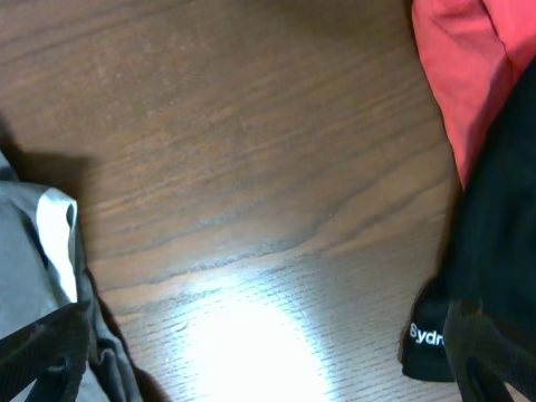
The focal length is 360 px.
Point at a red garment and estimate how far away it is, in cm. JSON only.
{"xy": [481, 37], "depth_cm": 22.7}
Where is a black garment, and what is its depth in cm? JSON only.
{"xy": [526, 252], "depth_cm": 23.8}
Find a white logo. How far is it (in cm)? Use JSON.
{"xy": [431, 336], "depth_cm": 25.3}
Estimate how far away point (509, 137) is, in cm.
22.5
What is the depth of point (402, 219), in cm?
25.0
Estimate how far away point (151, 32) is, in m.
0.237
